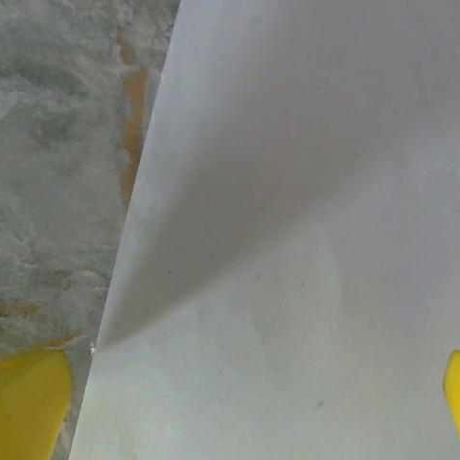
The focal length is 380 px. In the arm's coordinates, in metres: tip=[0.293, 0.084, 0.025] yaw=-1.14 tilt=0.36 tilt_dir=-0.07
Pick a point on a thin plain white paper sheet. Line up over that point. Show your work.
Thin plain white paper sheet: at (343, 240)
Going straight down, the gripper lands at: (248, 349)
Offset right in the image ≈ 0.027 m
Offset up in the image ≈ 0.030 m
Image right, in the arm's axes = (cos(yaw), sin(yaw)) = (cos(-1.14), sin(-1.14)) = (0.418, -0.909)
Image up, in the arm's axes = (-sin(yaw), cos(yaw)) = (0.909, 0.418)
Move = offset right × image right + offset up × image up = 0.027 × (0.418, -0.909) + 0.030 × (0.909, 0.418) = (0.039, -0.012) m
Target = tip + move = (0.293, 0.084) + (0.039, -0.012) = (0.332, 0.072) m
Length of the move = √(0.039² + (-0.012)²) = 0.041 m
Lined up before moving (within 0.02 m)? 0.041 ≥ 0.02, so no
